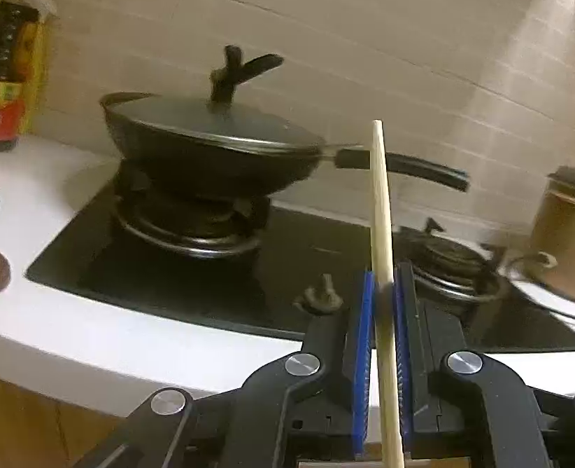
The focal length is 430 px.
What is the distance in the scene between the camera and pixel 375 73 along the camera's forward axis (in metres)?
0.83

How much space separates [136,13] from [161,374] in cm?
69.8

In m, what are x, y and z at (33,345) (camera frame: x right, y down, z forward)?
(-0.206, 0.093, 0.293)

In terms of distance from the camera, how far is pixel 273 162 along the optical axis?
0.49 m

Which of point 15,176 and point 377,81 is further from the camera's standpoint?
point 377,81

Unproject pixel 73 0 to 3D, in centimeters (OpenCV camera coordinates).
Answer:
(-46.0, -43.4, 70.1)

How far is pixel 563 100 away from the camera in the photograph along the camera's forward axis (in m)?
0.90

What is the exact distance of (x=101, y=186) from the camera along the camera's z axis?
650 millimetres

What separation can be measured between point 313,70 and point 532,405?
2.735 ft

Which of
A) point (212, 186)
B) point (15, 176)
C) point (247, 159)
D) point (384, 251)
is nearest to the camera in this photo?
point (384, 251)

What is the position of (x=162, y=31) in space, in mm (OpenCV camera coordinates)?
(-262, -378, 753)

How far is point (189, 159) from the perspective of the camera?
18.24 inches

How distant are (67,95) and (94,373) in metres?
0.67

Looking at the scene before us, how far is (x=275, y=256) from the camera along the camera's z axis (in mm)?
587

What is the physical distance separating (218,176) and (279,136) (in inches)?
3.35

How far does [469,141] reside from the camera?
2.989 feet

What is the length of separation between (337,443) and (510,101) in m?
1.03

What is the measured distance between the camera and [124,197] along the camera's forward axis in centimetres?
58.9

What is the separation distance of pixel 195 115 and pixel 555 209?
0.70m

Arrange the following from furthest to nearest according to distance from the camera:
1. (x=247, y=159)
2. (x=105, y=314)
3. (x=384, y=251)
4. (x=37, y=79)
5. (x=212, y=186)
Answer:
(x=37, y=79) → (x=212, y=186) → (x=247, y=159) → (x=105, y=314) → (x=384, y=251)

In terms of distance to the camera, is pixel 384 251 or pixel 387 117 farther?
pixel 387 117

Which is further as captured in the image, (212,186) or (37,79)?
(37,79)

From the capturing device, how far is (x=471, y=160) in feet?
3.05
